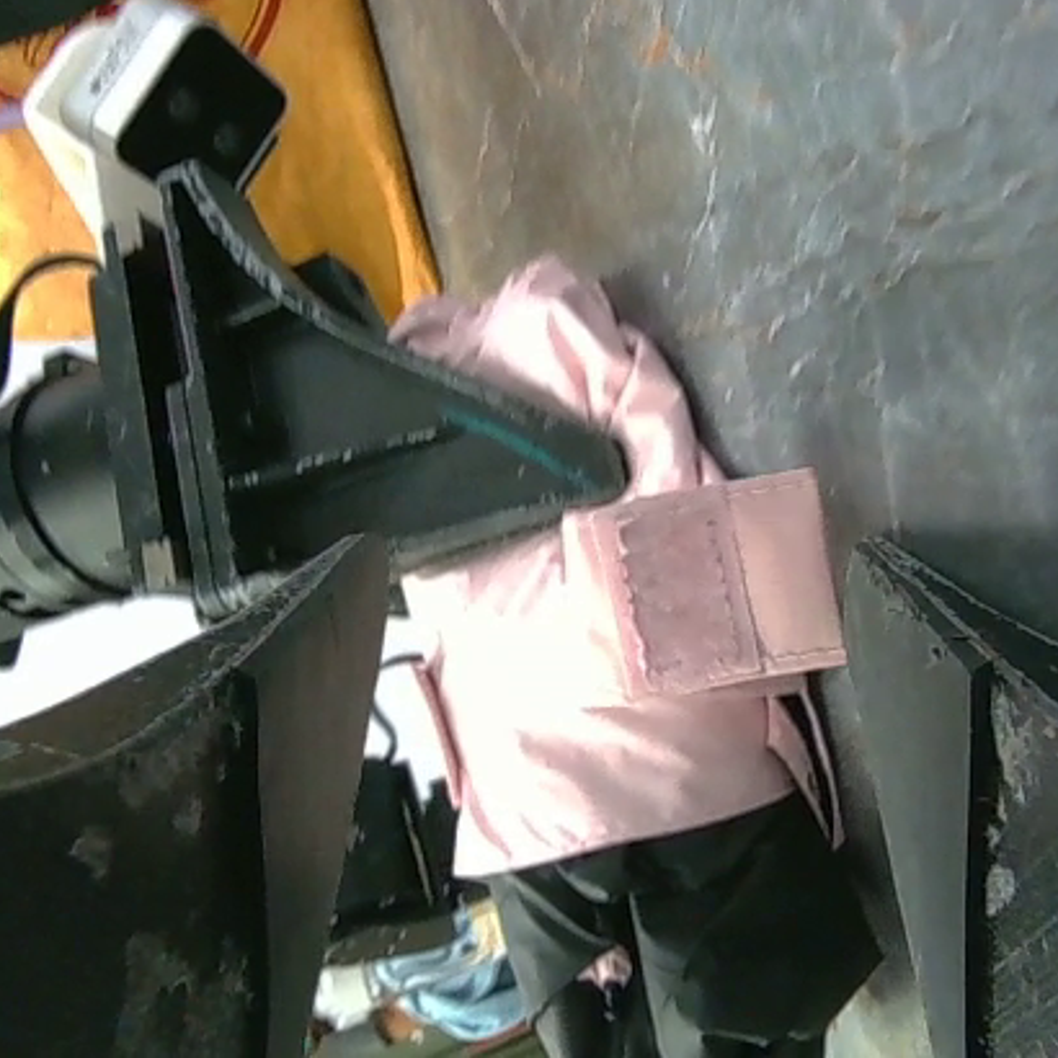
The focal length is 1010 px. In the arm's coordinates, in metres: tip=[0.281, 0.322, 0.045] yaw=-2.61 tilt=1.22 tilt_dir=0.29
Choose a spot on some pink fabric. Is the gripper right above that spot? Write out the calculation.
Pink fabric: pixel (571, 754)
Where the gripper would land: (767, 519)
Offset right in the picture ≈ -0.006 m
Offset up in the picture ≈ -0.052 m
Picture right, in the arm's axes = (cos(yaw), sin(yaw)) = (cos(-2.61), sin(-2.61)) = (-0.862, -0.507)
Picture up, in the arm's axes = (-sin(yaw), cos(yaw)) = (0.507, -0.862)
Move = offset right × picture right + offset up × picture up = -0.006 × (-0.862, -0.507) + (-0.052) × (0.507, -0.862) = (-0.021, 0.048) m
Target = tip + move = (0.281, 0.322) + (-0.021, 0.048) = (0.260, 0.370) m
Distance to move = √((-0.021)² + 0.048²) = 0.052 m
Lined up (within 0.02 m)? 0.052 ≥ 0.02, so no
